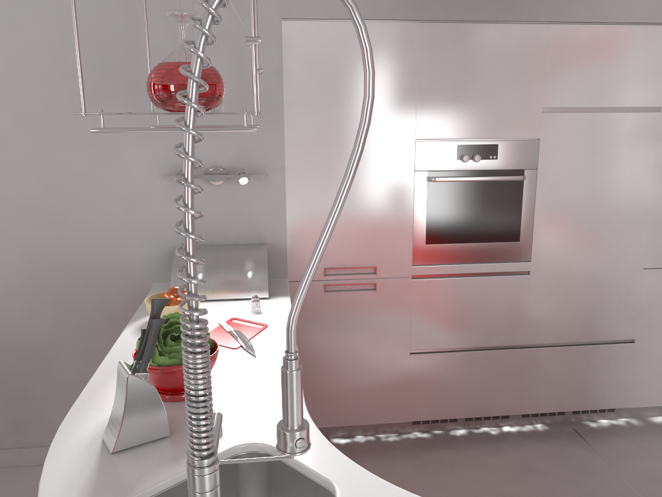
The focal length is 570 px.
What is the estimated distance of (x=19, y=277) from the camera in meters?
2.57

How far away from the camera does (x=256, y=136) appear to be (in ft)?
8.38

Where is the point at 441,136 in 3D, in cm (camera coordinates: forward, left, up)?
(265, -51, 51)

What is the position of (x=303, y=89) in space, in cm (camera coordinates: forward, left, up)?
(253, 12, 70)

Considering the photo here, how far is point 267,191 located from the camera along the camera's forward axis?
261cm

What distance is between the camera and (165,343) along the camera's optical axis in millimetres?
1522

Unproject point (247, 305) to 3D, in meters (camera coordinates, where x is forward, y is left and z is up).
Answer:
(2.32, 0.34, -0.23)

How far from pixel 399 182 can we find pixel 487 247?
548mm

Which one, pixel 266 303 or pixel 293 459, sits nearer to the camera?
pixel 293 459

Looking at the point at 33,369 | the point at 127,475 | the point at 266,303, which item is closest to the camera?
the point at 127,475

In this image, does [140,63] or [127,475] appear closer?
[127,475]

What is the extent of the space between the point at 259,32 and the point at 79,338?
161 centimetres

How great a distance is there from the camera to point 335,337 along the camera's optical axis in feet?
9.19

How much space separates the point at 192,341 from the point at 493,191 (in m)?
2.29

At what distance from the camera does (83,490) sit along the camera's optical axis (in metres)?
1.16

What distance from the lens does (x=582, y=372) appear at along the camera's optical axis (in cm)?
300

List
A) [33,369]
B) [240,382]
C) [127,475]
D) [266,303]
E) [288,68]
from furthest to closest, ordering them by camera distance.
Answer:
[33,369] > [288,68] > [266,303] > [240,382] > [127,475]

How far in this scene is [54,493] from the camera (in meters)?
1.15

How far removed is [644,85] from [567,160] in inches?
19.5

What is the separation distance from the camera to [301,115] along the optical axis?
8.39 feet

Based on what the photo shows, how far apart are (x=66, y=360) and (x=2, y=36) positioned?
1.43 metres

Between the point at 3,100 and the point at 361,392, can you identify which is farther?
the point at 361,392

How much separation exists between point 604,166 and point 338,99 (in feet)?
4.37
